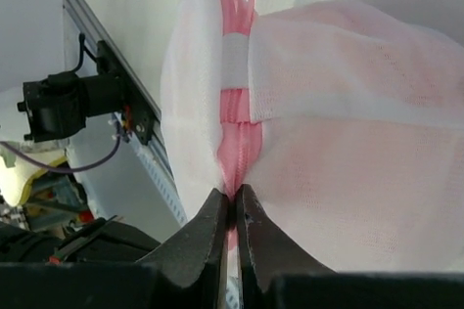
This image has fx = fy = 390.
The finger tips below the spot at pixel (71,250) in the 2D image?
no

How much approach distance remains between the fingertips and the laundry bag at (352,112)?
about 2.2 centimeters

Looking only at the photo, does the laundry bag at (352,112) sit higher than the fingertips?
yes

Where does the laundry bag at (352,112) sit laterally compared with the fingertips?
right: 4.6 centimeters

